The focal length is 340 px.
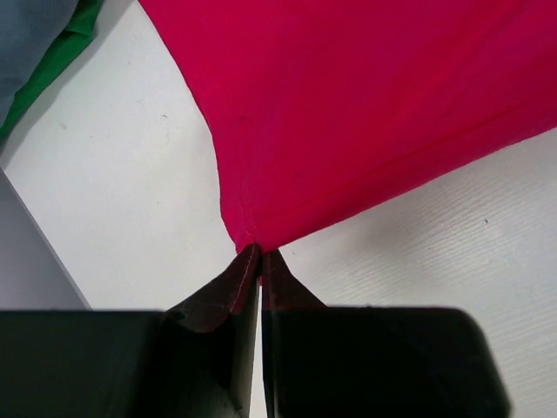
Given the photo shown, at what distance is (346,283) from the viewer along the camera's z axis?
0.258 metres

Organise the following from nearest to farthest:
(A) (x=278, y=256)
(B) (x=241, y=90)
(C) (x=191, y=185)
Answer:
1. (A) (x=278, y=256)
2. (B) (x=241, y=90)
3. (C) (x=191, y=185)

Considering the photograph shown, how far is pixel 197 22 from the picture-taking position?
0.251 meters

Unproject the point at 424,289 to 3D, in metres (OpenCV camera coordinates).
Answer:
(0.106, 0.053, 0.241)

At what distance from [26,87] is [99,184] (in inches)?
3.98

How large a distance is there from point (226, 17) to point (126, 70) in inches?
3.98

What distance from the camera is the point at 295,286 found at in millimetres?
99

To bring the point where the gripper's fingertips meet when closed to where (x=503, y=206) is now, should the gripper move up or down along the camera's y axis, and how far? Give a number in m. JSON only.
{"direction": "up", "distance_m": 0.022}

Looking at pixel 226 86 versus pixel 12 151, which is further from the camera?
pixel 12 151

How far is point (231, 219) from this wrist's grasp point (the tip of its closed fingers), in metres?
0.129

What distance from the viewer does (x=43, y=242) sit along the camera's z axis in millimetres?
353

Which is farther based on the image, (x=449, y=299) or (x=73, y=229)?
(x=73, y=229)

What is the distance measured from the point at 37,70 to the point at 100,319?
336mm

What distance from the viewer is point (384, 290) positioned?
0.250 m

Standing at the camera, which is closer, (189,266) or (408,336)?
(408,336)

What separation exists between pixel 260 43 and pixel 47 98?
218 millimetres

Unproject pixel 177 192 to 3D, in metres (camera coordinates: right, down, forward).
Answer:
(-0.083, -0.019, 0.289)

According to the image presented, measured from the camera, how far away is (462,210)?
223 mm

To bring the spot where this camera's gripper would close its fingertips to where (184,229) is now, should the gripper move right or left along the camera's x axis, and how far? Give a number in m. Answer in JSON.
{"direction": "left", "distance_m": 0.072}

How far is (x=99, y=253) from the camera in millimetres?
331

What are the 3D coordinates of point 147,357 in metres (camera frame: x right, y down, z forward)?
(-0.015, 0.017, 0.040)

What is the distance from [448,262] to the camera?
232 mm

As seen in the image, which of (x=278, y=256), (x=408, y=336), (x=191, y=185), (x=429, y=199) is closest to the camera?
(x=408, y=336)

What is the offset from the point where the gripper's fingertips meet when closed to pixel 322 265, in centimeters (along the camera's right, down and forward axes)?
(4.2, 2.2, 11.2)

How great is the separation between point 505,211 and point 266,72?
0.599 feet

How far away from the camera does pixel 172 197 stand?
0.292 metres

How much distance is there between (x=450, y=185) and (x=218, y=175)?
6.69 inches
